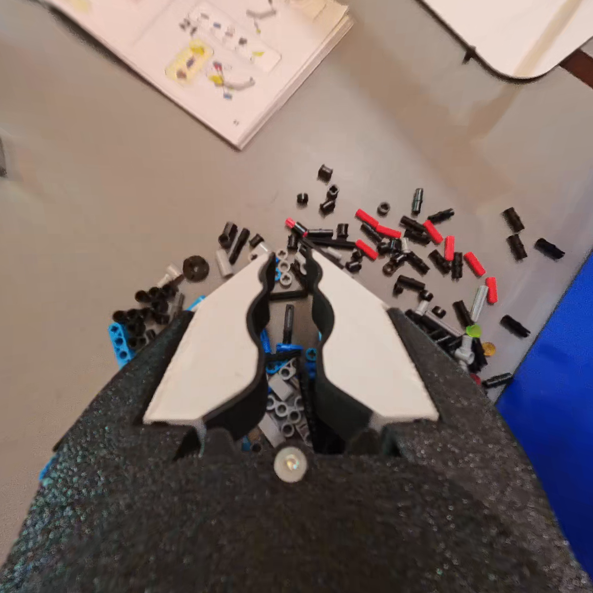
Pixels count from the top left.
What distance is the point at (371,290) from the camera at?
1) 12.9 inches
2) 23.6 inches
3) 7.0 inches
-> 3)
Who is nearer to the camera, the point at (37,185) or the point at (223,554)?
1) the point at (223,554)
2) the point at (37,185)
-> 1)
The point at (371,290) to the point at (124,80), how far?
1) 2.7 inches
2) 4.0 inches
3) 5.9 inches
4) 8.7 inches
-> 4)
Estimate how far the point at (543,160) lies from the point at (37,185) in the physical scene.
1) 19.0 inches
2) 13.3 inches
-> 2)
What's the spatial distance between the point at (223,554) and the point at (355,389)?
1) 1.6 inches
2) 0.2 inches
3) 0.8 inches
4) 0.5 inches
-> 1)
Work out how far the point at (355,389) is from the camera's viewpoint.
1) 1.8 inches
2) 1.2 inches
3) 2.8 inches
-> 3)
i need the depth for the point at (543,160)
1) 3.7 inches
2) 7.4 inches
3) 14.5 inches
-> 2)
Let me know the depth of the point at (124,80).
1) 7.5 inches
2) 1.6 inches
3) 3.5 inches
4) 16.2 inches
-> 1)
